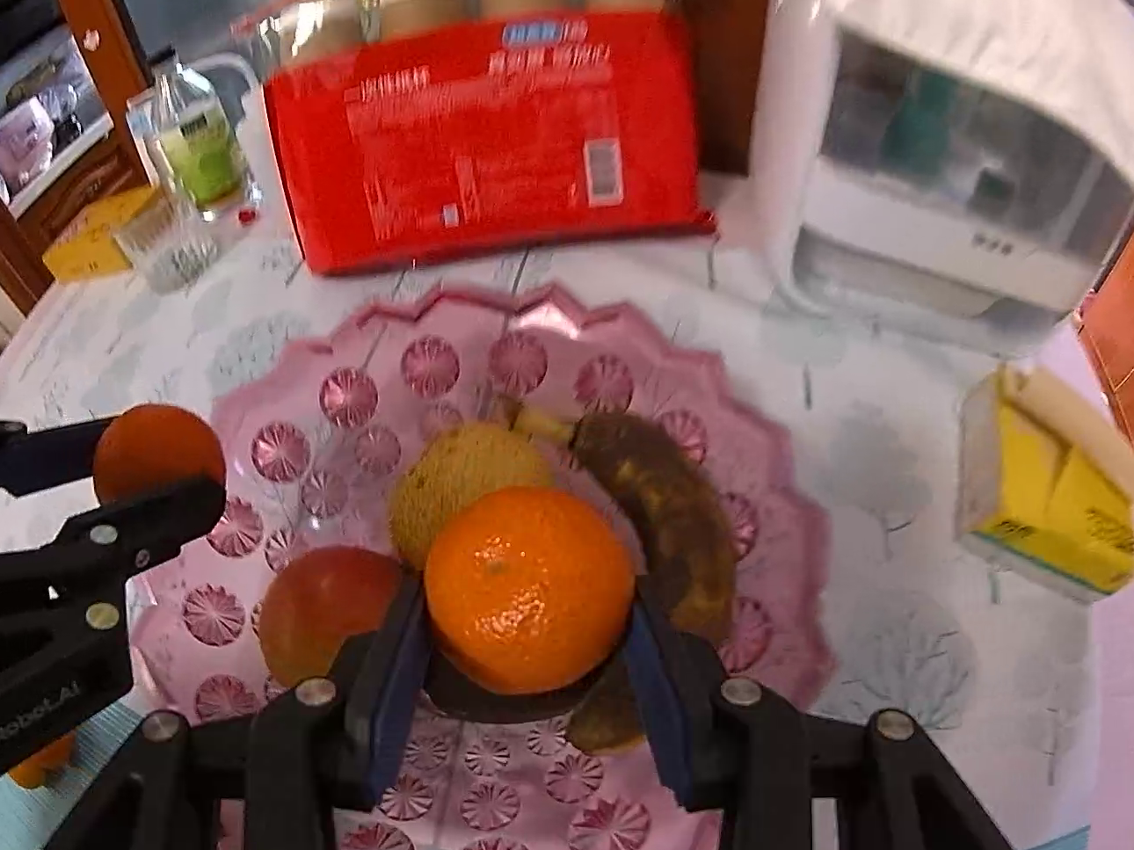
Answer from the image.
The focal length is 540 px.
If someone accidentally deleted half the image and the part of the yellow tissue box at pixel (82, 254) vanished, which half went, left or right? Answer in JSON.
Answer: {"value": "left"}
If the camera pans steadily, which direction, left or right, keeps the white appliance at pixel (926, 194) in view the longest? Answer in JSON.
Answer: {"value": "right"}
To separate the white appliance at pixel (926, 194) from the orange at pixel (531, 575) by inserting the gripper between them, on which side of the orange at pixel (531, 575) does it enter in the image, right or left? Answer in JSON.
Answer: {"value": "right"}
